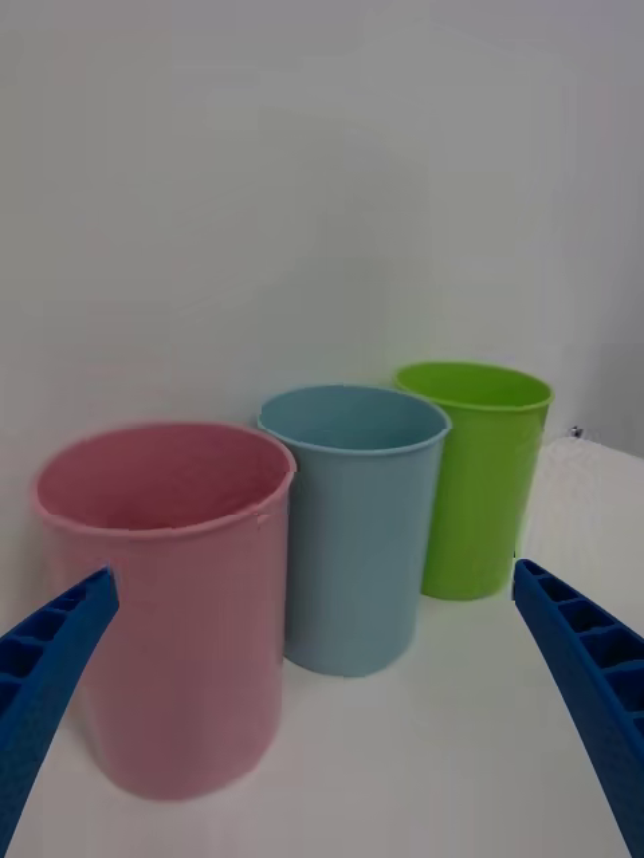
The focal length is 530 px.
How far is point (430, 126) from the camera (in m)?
0.532
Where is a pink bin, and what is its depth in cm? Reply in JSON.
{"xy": [169, 602], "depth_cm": 29.8}
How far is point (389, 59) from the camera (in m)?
0.474
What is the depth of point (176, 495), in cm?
43.4
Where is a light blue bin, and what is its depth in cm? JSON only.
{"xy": [356, 523], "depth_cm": 40.7}
